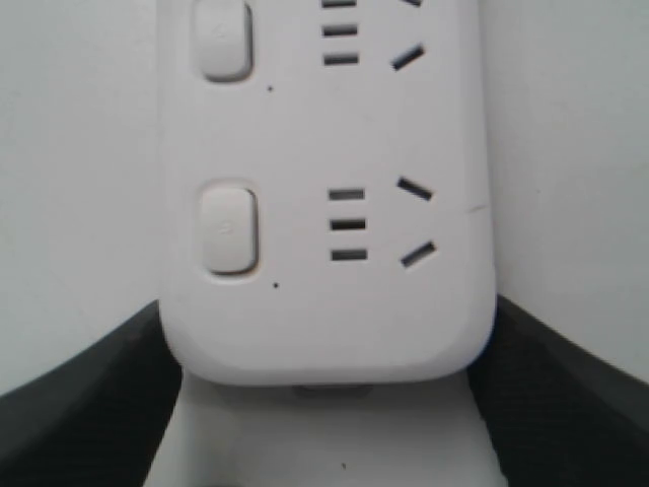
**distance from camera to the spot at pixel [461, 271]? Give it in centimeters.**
9.5 centimeters

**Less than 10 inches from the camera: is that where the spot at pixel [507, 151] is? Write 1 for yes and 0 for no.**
1

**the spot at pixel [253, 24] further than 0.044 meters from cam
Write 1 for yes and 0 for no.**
1

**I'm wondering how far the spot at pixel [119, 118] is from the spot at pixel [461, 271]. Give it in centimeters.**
10.1 centimeters

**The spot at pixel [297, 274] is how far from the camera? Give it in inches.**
3.8 inches

